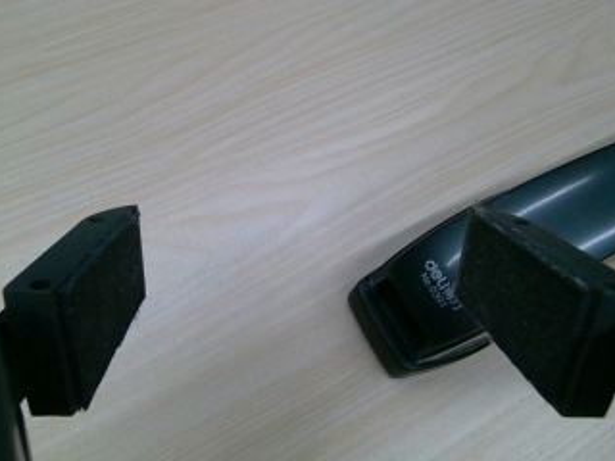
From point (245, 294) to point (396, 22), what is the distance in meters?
0.232

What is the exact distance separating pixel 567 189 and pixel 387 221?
81 mm

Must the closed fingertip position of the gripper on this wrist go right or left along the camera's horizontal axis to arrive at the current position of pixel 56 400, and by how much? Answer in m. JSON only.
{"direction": "left", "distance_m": 0.046}

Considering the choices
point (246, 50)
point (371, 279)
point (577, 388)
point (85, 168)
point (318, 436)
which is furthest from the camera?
point (246, 50)

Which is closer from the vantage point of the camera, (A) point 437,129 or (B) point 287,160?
(B) point 287,160

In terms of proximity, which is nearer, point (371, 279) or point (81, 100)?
point (371, 279)

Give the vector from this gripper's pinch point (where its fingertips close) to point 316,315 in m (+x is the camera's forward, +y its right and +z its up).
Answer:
(0.086, 0.003, -0.034)

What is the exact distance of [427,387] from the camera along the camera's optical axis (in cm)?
19.0

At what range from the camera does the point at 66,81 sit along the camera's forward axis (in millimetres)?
250

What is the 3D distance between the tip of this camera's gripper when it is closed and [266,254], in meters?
0.100

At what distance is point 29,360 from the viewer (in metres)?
0.068

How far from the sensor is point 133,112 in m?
0.244

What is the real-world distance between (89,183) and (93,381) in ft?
0.561

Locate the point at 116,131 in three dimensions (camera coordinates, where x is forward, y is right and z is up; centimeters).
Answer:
(23.6, -11.3, 5.9)

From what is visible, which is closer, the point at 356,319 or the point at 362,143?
the point at 356,319

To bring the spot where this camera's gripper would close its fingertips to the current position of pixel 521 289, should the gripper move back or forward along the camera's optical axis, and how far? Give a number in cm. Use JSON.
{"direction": "back", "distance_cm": 2.7}

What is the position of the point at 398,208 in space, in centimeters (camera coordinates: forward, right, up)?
(23.2, 4.9, 1.2)

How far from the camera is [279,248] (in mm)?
213

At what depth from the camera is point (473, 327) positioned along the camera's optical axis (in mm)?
168

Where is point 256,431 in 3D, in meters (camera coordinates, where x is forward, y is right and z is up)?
(0.173, -0.022, -0.084)

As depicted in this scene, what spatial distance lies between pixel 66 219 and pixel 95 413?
3.89 inches

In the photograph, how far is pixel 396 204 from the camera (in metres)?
0.233

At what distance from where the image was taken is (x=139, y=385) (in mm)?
175

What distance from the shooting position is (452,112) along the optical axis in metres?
0.270

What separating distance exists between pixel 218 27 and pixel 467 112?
177 millimetres

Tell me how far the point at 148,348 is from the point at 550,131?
265mm

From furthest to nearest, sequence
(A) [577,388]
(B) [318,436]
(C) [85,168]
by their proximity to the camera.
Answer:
(C) [85,168], (B) [318,436], (A) [577,388]
